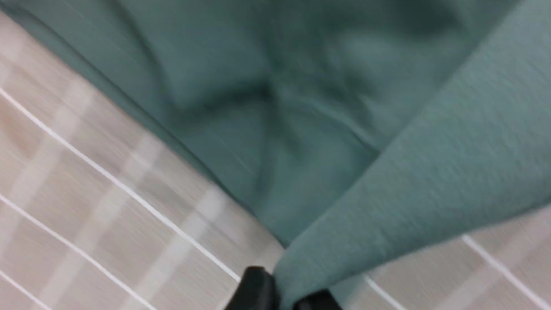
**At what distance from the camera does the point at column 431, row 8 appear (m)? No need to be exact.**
0.20m

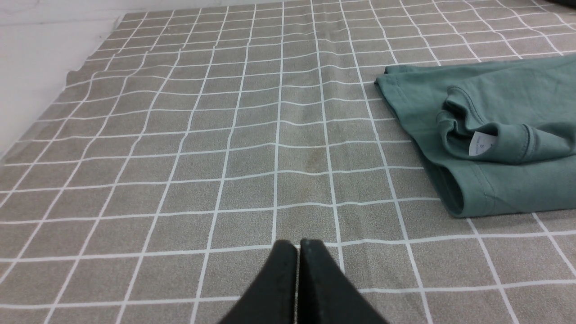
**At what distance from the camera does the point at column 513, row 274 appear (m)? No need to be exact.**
0.26m

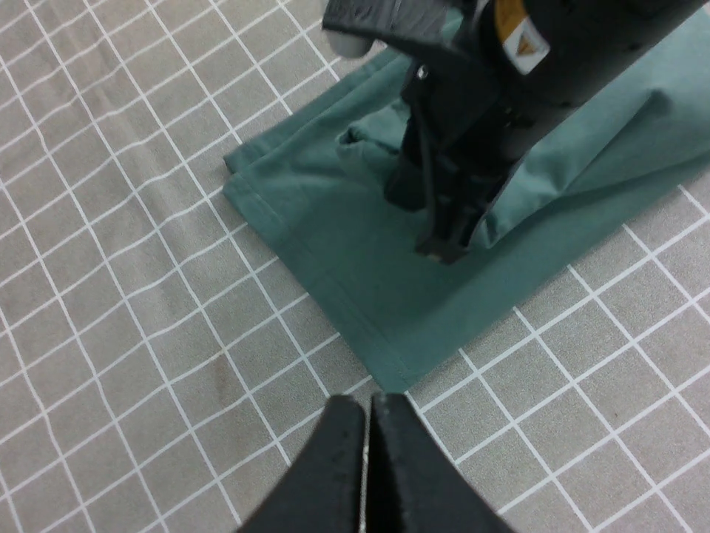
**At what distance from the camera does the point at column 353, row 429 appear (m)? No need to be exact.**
0.10m

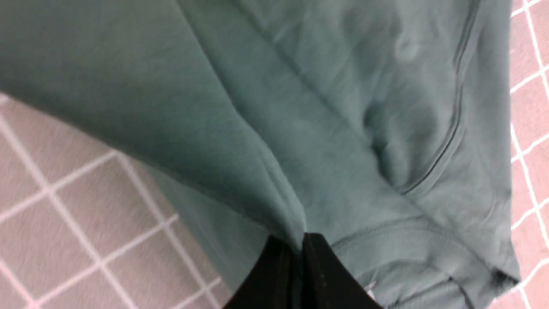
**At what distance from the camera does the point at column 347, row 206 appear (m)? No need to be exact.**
0.25m

